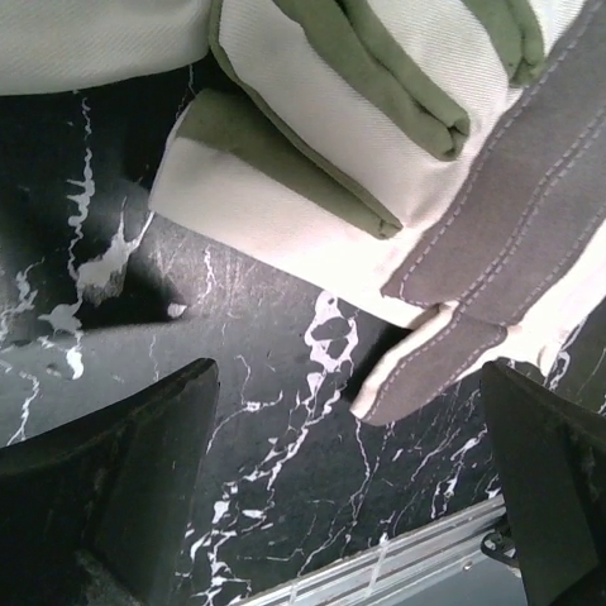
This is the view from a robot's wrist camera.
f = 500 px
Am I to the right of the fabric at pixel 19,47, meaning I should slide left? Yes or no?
Yes.

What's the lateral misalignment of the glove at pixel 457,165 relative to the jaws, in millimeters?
Right: 36 mm.

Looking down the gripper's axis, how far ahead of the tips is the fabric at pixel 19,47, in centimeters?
Approximately 1.6 cm.

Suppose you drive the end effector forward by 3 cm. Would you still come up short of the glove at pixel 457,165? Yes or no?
Yes.

